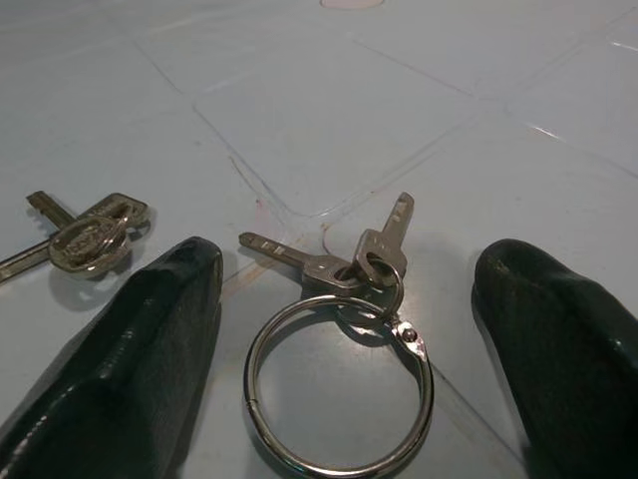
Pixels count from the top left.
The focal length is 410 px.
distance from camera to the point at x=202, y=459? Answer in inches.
roughly 3.1in
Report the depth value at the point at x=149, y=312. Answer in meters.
roughly 0.066m
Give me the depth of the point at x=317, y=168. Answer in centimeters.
roughly 14.4cm
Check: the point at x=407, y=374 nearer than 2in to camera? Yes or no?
no
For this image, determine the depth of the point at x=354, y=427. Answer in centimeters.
roughly 8.3cm
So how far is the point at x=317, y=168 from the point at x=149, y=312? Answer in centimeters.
roughly 9.1cm
